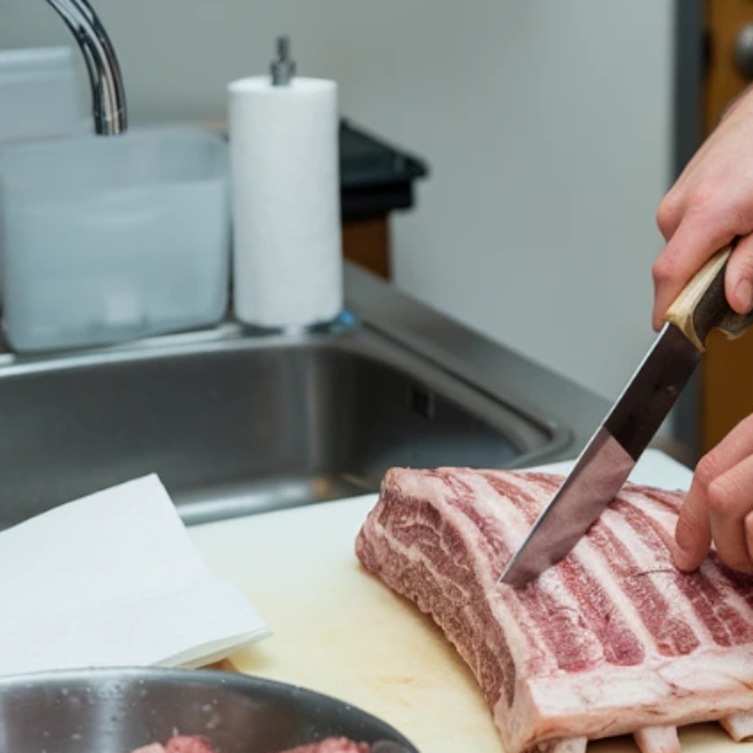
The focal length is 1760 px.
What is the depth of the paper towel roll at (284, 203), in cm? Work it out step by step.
Endpoints: (292, 77), (300, 328)
Physical size ~ 27.3 cm
Size in the image = sqrt((300 - 292)**2 + (328 - 77)**2) = 251 px
Distance from the camera = focal length * physical size / size in the image = 1760 * 27.3 / 251 = 191.4 cm
